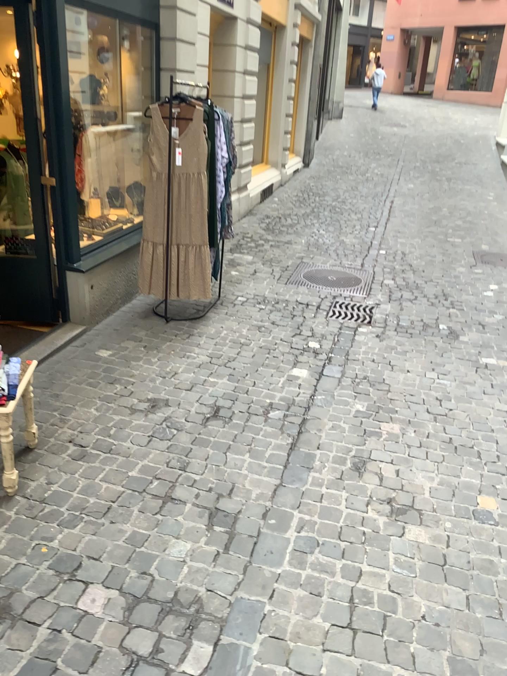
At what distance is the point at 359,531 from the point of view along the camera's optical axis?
91.5 inches

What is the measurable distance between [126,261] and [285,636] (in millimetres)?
3132

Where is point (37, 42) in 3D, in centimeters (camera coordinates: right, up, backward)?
(-130, 174, -338)

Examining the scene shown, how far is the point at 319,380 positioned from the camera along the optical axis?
3.62 metres

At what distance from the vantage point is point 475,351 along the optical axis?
14.2 ft

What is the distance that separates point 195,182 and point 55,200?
0.98 meters

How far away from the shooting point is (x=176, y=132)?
389cm

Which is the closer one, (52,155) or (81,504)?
(81,504)

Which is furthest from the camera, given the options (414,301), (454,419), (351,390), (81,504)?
(414,301)

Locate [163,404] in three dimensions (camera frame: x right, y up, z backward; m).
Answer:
(-0.51, -0.42, -3.19)

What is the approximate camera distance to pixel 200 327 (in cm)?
423

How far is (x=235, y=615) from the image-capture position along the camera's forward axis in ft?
6.20

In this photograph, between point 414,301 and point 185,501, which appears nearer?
point 185,501

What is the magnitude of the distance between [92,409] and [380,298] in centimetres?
276

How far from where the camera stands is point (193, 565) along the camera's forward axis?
2.10m

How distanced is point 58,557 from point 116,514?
0.96ft

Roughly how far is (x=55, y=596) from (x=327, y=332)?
9.32 feet

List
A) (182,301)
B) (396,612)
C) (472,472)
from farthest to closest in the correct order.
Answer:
(182,301) > (472,472) > (396,612)

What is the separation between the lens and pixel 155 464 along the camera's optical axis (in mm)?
2660

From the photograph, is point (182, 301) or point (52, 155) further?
point (182, 301)

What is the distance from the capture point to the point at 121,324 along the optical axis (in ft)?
13.9

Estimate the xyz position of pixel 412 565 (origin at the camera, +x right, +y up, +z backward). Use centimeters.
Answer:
(62, -91, -217)

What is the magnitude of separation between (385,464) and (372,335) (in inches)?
65.4
